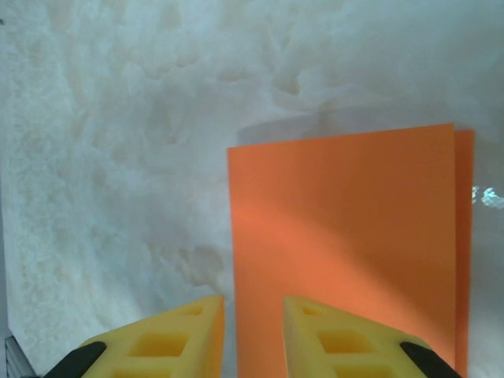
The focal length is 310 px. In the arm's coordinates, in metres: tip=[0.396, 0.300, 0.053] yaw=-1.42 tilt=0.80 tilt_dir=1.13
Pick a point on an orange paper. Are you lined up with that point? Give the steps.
Orange paper: at (343, 220)
Going straight down, the gripper lands at: (314, 280)
Offset right in the image: about 0.013 m
Offset up in the image: about 0.024 m
Image right, in the arm's axes = (cos(yaw), sin(yaw)) = (cos(-1.42), sin(-1.42)) = (0.150, -0.989)
Image up, in the arm's axes = (-sin(yaw), cos(yaw)) = (0.989, 0.150)
Move = offset right * image right + offset up * image up = 0.013 * (0.150, -0.989) + 0.024 * (0.989, 0.150) = (0.026, -0.009) m
Goal = tip + move = (0.396, 0.300) + (0.026, -0.009) = (0.422, 0.291) m
Distance to move = sqrt(0.026^2 + (-0.009)^2) = 0.028 m
Lined up (within 0.02 m)? 0.028 >= 0.02, so no
